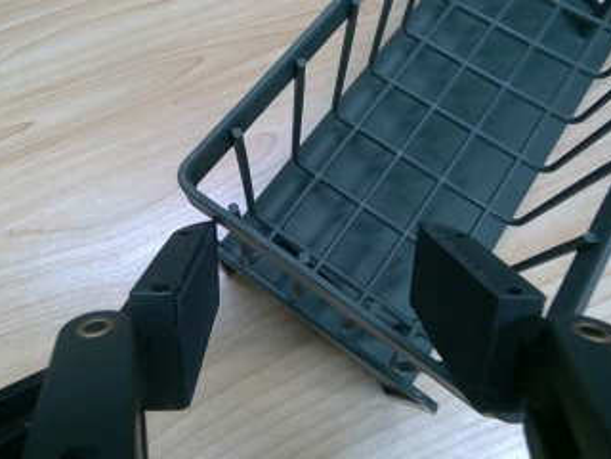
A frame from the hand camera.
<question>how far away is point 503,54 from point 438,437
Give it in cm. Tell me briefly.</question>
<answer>Roughly 19.1 centimetres in a straight line.</answer>
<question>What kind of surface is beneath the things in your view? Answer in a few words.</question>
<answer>A light wood-grain surface</answer>
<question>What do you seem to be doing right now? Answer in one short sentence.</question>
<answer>You seem to be reaching to grip the rim at one end of a dark wire rack.</answer>
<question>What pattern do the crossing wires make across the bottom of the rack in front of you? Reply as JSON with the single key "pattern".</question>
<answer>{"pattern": "grid"}</answer>
